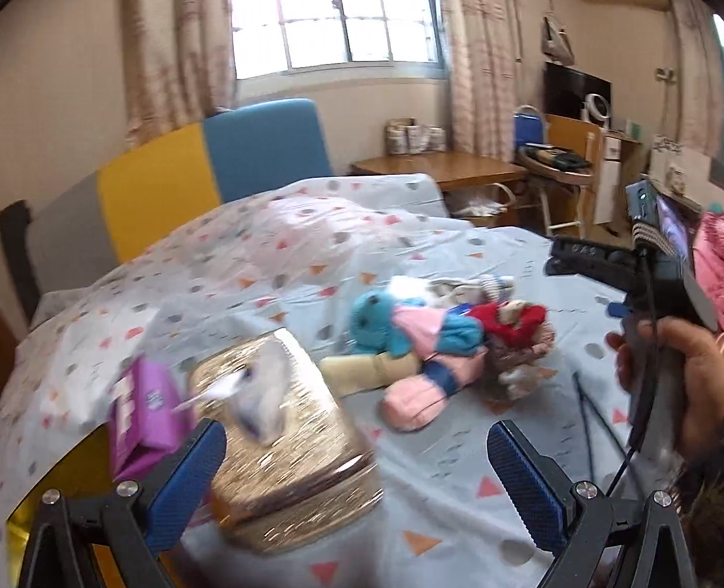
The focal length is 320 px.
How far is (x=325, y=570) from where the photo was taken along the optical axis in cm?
18.1

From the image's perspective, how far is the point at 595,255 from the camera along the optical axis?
0.202 metres

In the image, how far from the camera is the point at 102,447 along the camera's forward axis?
24.8 cm

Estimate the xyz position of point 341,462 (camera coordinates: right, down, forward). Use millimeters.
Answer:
(-13, 106, 178)

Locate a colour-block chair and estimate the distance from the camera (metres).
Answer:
(205, 175), 0.829 metres

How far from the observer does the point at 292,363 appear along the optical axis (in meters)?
0.189

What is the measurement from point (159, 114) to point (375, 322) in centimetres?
109.1

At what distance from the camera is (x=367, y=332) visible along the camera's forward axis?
0.345 metres

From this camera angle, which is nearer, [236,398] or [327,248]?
[236,398]

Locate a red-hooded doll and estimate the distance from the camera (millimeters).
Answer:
(510, 321), 321 millimeters

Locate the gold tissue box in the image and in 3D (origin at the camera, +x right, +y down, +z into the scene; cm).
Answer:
(287, 447), at (-4.9, 10.0, 18.6)

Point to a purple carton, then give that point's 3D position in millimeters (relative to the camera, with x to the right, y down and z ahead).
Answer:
(146, 413), at (-151, 79, 169)

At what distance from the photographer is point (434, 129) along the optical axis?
1332mm

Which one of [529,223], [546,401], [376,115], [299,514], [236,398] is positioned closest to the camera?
[299,514]

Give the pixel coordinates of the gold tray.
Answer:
(51, 488)

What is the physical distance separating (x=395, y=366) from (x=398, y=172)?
35.65 inches

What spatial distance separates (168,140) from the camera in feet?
2.501

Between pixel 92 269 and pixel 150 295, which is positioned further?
pixel 92 269

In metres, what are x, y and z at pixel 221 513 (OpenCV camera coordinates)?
(-0.092, 0.140, 0.152)

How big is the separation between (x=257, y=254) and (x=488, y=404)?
52.5 cm

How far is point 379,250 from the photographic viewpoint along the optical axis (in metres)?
0.545

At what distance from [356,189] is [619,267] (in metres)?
0.721
